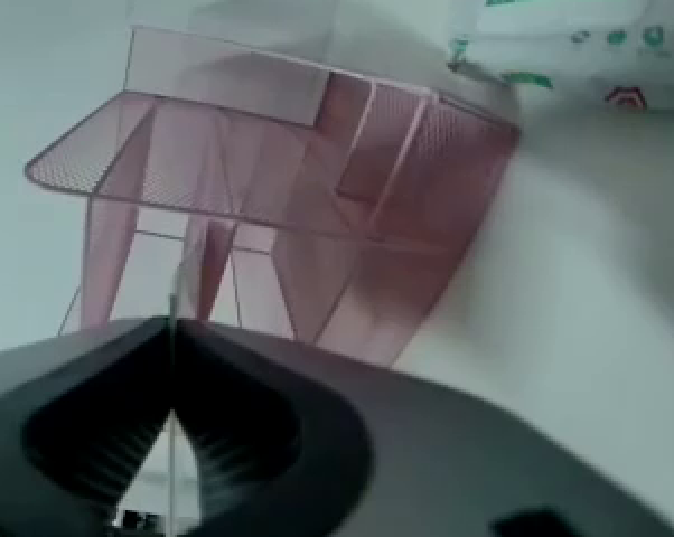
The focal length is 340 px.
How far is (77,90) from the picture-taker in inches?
13.35

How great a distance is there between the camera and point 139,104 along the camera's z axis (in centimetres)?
28.6

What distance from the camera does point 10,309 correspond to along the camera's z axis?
1.763 ft

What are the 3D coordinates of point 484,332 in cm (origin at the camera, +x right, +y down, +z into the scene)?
(8.9, 4.0, 22.4)

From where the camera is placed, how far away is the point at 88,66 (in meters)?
0.325

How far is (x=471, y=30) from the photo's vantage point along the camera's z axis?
0.553 ft

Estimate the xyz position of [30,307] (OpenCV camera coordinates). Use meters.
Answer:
(-0.628, 0.136, 0.549)

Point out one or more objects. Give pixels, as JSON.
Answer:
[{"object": "organizer", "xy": [265, 180]}]

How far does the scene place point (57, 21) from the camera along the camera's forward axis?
0.873 feet

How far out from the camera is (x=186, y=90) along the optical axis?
355mm

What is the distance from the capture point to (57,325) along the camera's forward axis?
0.599 metres

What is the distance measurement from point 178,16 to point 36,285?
1.968 ft
